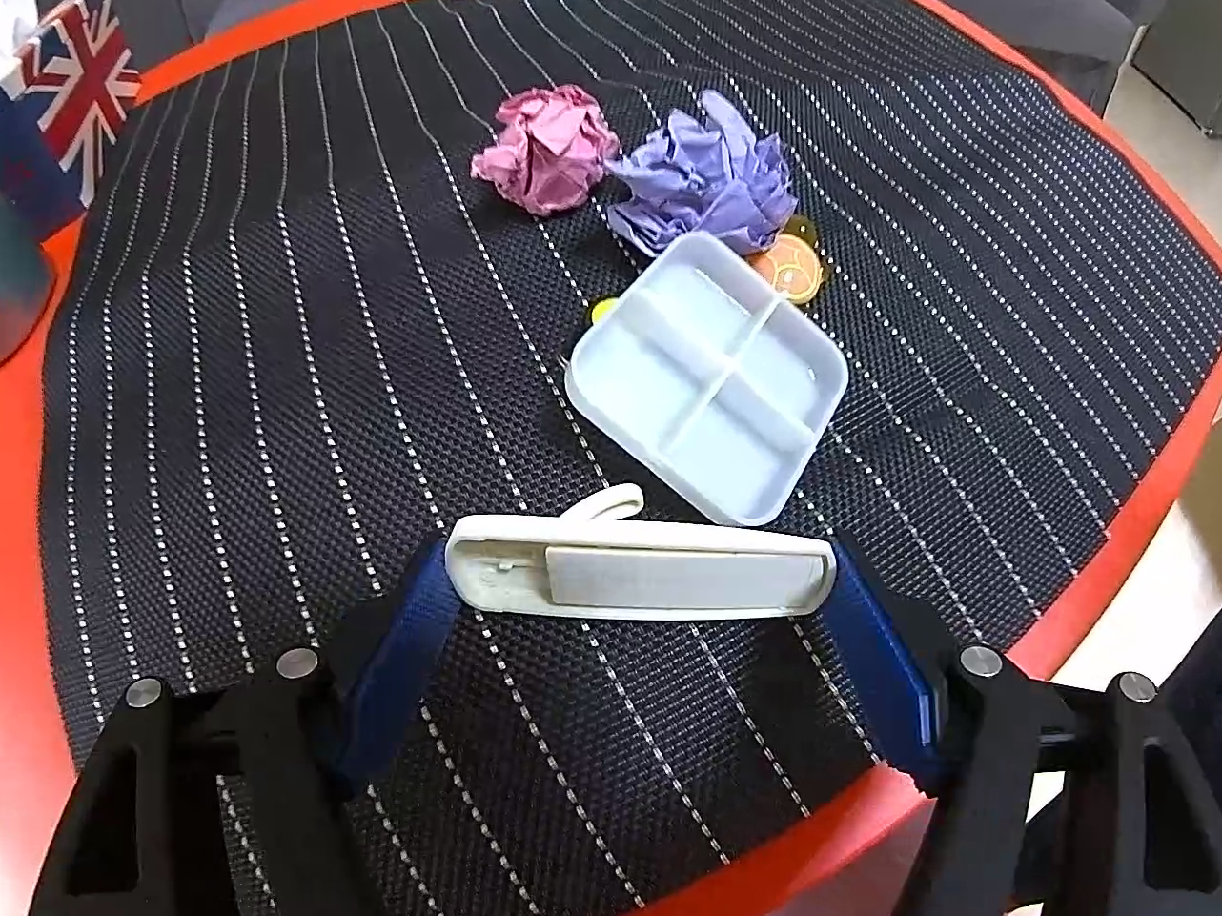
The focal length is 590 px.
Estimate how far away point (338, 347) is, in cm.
15.2
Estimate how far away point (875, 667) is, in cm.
8.1
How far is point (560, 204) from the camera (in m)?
0.174
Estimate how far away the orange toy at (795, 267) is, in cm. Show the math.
True size ~ 1.9 cm
Edges: (772, 243), (818, 290)
Size in the image = sqrt((818 - 772)**2 + (290 - 243)**2) = 66 px
Distance = focal length * true size / size in the image = 590 * 1.9 / 66 = 17.0 cm
